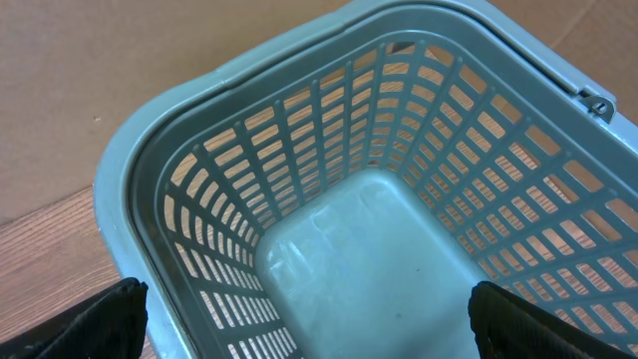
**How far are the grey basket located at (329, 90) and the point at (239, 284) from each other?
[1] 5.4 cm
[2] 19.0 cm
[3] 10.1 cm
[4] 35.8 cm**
[2] 19.0 cm

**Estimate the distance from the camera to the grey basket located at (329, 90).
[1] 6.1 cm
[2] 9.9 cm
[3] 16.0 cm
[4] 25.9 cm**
[4] 25.9 cm

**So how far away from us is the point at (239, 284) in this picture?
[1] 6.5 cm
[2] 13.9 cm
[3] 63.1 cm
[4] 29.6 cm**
[4] 29.6 cm

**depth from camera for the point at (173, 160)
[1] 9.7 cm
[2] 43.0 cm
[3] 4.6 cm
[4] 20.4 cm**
[4] 20.4 cm

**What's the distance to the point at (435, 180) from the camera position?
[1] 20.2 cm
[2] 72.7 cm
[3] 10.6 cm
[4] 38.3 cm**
[4] 38.3 cm

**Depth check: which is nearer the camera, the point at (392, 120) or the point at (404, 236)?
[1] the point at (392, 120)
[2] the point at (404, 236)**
[1] the point at (392, 120)

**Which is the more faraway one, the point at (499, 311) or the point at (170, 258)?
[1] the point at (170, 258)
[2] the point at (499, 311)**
[1] the point at (170, 258)

